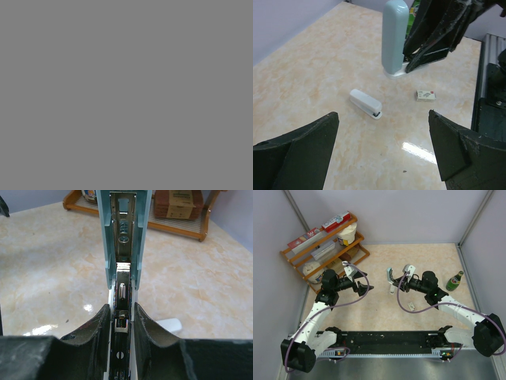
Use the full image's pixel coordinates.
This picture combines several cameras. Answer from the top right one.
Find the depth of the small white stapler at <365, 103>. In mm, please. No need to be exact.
397
